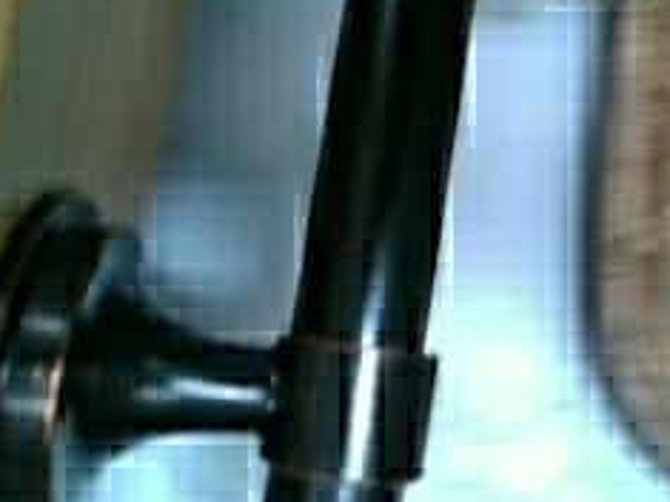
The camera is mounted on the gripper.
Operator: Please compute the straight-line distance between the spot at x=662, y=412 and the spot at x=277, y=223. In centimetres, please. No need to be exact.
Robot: 11 centimetres
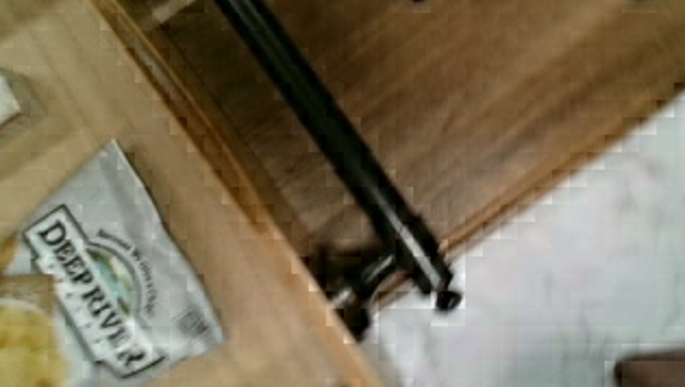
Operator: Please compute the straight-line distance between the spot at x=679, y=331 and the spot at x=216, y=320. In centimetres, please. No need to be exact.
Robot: 28 centimetres
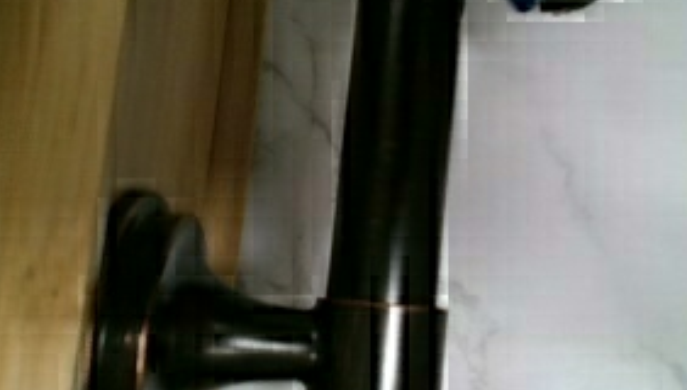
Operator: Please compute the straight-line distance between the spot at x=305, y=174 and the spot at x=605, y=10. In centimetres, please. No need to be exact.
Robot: 11 centimetres
